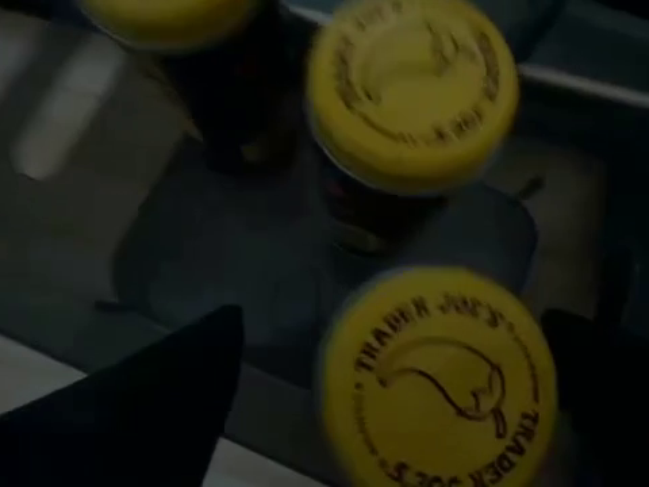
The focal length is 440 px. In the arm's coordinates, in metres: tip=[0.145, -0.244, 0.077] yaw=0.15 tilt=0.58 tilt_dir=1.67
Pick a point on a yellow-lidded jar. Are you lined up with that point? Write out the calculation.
Yellow-lidded jar: pixel (436, 372)
Spot straight below the gripper: (398, 319)
Error right in the image ≈ 0.003 m
Error up in the image ≈ -0.011 m
Image right, in the arm's axes = (cos(yaw), sin(yaw)) = (cos(0.15), sin(0.15)) = (0.989, 0.149)
Image up, in the arm's axes = (-sin(yaw), cos(yaw)) = (-0.149, 0.989)
Move = error right × image right + error up × image up = 0.003 × (0.989, 0.149) + (-0.011) × (-0.149, 0.989) = (0.005, -0.010) m
Target = tip + move = (0.145, -0.244) + (0.005, -0.010) = (0.150, -0.254) m
Distance to move = √(0.005² + (-0.010)²) = 0.011 m
Lined up (within 0.02 m)? 0.011 < 0.02, so yes
